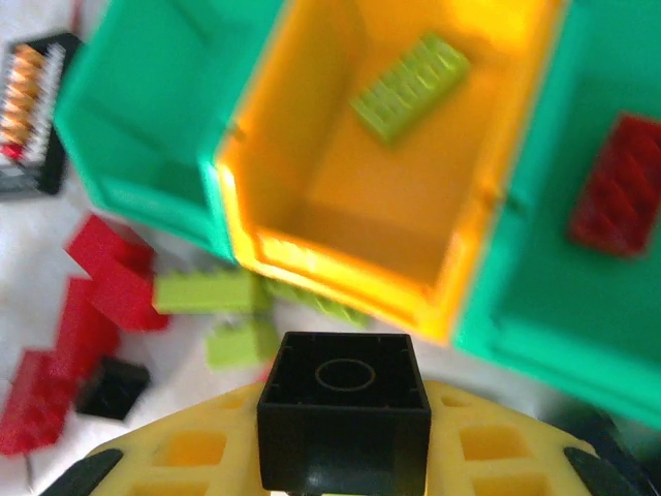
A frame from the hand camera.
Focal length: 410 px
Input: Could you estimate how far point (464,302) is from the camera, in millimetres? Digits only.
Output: 168
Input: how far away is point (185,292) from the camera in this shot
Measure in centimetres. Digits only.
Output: 23.7
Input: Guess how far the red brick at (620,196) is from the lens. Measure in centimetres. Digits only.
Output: 18.7
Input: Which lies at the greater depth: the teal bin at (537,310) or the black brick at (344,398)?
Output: teal bin
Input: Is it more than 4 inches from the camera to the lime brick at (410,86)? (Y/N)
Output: Y
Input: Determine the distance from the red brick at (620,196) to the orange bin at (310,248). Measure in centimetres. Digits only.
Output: 14.8
